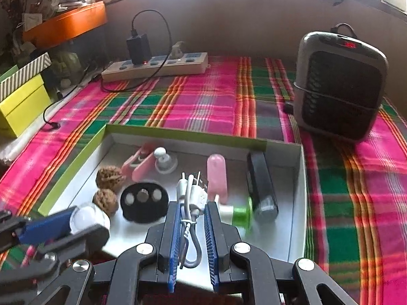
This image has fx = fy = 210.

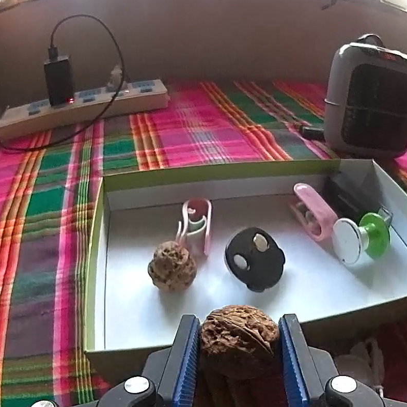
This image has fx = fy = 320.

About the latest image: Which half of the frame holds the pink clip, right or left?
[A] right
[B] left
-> A
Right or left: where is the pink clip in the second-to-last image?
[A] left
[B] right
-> A
